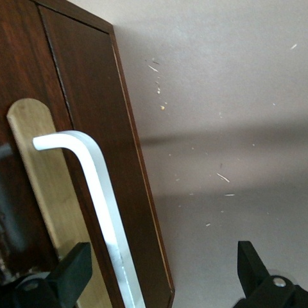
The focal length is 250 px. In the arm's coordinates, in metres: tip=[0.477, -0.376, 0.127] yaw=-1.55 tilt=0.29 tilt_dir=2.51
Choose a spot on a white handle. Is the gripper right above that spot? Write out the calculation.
White handle: pixel (105, 212)
Spot straight below the gripper: (191, 174)
Gap right in the picture ≈ -0.029 m
Gap up in the picture ≈ 0.036 m (measured parallel to the ground, though from here the point appears below the landing spot)
Picture right, in the arm's axes = (cos(yaw), sin(yaw)) = (cos(-1.55), sin(-1.55)) = (0.021, -1.000)
Picture up, in the arm's axes = (-sin(yaw), cos(yaw)) = (1.000, 0.021)
Move = gap right × picture right + gap up × picture up = -0.029 × (0.021, -1.000) + 0.036 × (1.000, 0.021) = (0.035, 0.030) m
Target = tip + move = (0.477, -0.376) + (0.035, 0.030) = (0.512, -0.346) m
Distance to move = √(0.035² + 0.030²) = 0.046 m
Lined up (within 0.02 m)? 0.046 ≥ 0.02, so no
